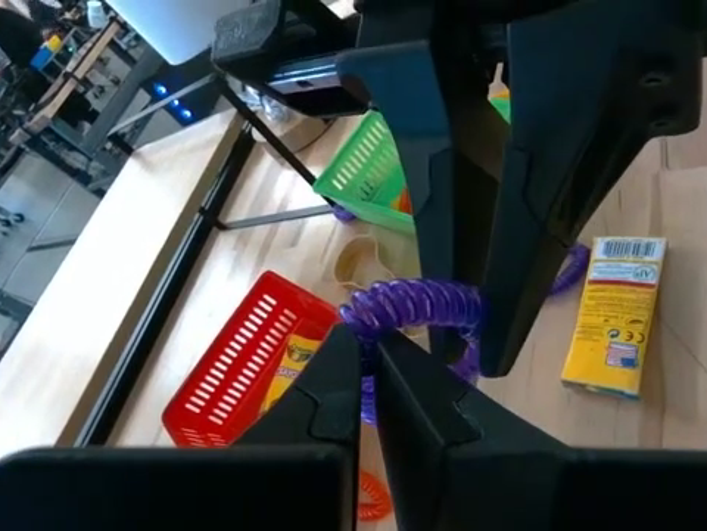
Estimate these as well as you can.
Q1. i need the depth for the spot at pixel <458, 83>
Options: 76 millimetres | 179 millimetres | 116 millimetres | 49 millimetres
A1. 116 millimetres

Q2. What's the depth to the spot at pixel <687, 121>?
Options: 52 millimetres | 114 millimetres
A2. 114 millimetres

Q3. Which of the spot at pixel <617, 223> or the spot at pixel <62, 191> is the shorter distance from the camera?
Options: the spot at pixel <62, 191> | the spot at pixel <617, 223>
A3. the spot at pixel <617, 223>

